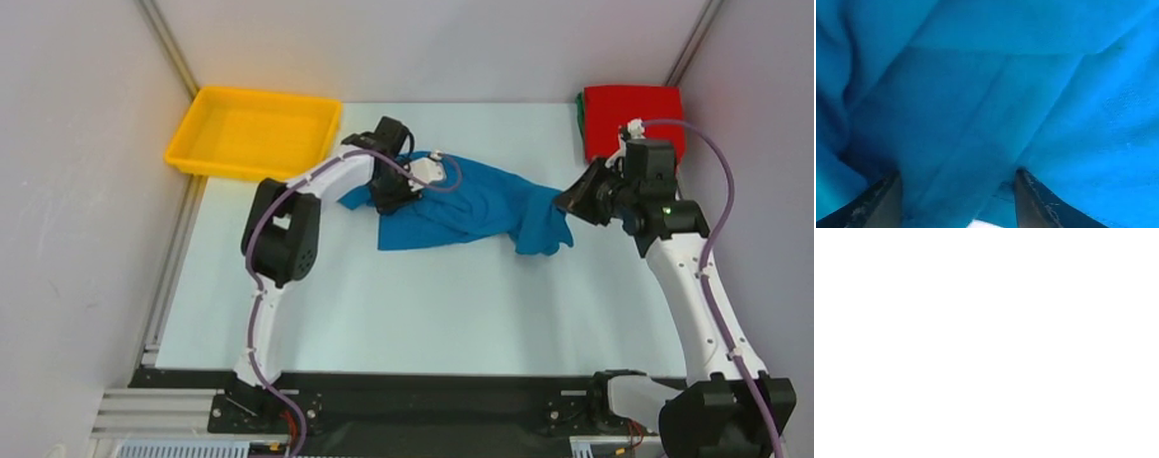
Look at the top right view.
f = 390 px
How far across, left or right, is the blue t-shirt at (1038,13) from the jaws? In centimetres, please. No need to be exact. With respect to the gripper tips, the lateral displacement of the blue t-shirt at (1038,13) is 2 cm right.
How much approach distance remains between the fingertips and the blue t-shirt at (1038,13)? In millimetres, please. The blue t-shirt at (1038,13) lies ahead of the gripper tips, along the gripper axis, by 13 mm.
